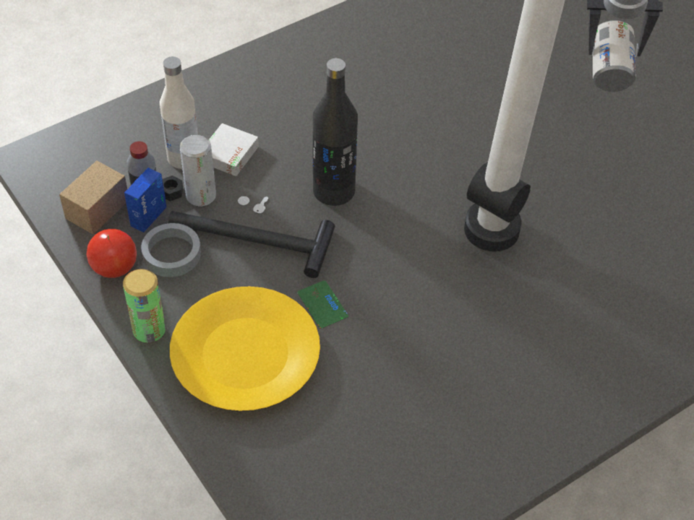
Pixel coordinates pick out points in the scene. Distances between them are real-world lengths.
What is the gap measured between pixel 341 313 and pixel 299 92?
532mm

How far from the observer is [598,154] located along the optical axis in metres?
2.250

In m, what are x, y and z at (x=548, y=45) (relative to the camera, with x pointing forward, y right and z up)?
(1.798, 0.298, 0.317)

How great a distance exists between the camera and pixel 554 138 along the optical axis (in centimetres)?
227.4

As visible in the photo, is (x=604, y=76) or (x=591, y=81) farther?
(x=591, y=81)

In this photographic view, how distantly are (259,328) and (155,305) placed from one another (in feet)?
0.599

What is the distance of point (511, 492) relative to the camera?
181.3 cm

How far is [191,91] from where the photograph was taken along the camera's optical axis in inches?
91.88

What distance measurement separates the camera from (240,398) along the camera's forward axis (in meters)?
1.893

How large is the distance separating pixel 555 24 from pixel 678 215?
0.550 meters

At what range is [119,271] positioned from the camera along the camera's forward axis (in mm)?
2013

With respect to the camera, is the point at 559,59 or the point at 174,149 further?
the point at 559,59

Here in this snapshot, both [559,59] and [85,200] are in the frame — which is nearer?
[85,200]

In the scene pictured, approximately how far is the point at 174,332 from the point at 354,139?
444 mm

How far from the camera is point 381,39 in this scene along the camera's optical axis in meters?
2.437

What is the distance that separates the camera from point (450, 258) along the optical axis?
6.855 feet

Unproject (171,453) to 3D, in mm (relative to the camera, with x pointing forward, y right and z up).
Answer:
(2529, -365, -402)

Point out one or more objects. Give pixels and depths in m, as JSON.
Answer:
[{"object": "box", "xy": [94, 197], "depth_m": 2.075}, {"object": "bottle", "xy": [335, 140], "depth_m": 2.029}]
